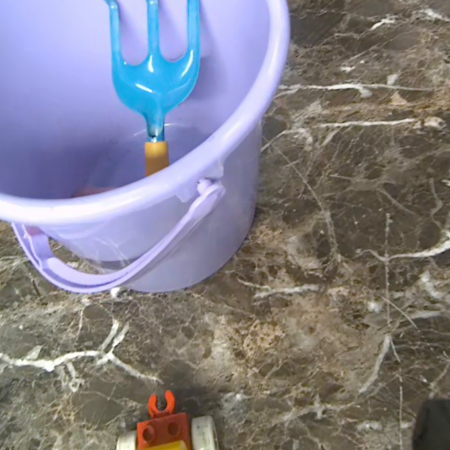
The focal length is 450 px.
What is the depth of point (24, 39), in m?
0.32
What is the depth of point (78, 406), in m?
0.32
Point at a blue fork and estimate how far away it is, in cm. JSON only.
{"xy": [152, 83], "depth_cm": 32.6}
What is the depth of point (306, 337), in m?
0.32
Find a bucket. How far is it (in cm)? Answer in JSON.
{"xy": [28, 133], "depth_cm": 33.5}
